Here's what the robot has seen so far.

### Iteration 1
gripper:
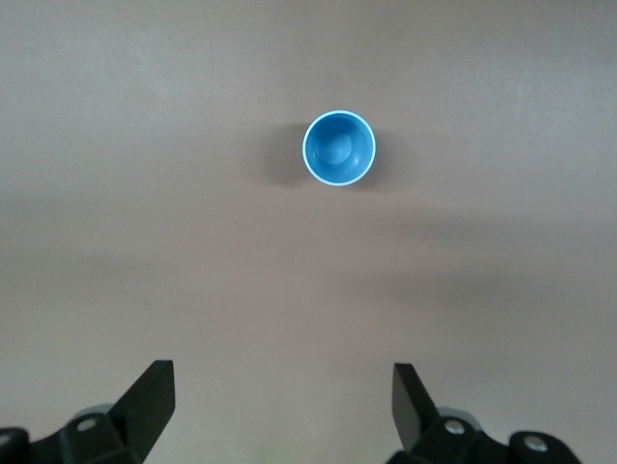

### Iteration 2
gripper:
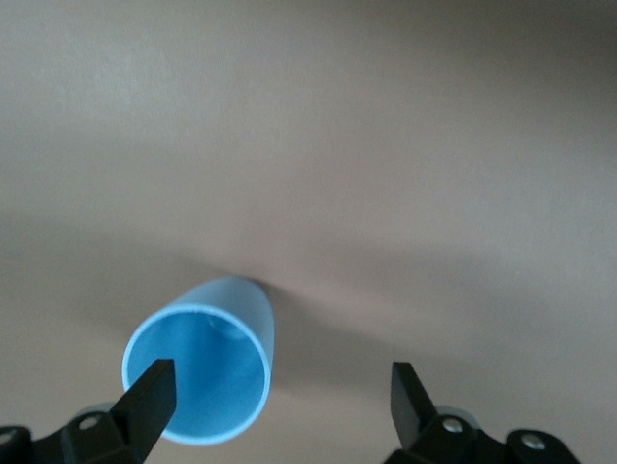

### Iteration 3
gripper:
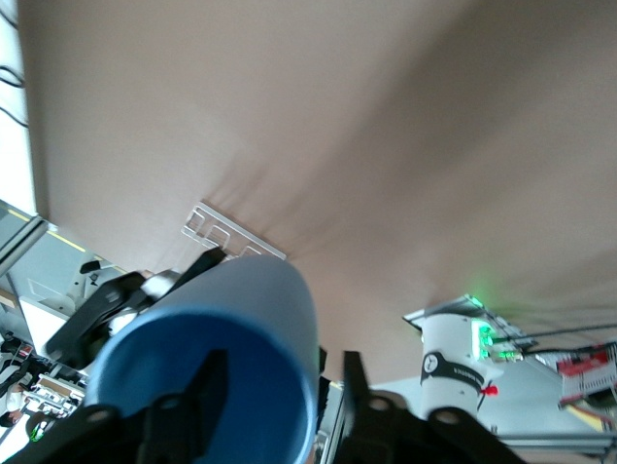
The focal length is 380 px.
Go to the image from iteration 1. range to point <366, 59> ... 18.7 inches
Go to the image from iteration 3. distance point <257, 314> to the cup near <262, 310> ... 0.2 inches
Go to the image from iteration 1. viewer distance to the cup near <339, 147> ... 19.8 inches
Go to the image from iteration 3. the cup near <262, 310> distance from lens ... 5.5 inches
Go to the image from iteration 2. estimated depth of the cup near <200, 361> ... 10.5 inches
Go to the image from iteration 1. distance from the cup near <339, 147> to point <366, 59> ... 4.5 inches
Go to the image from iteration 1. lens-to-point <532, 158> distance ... 19.8 inches
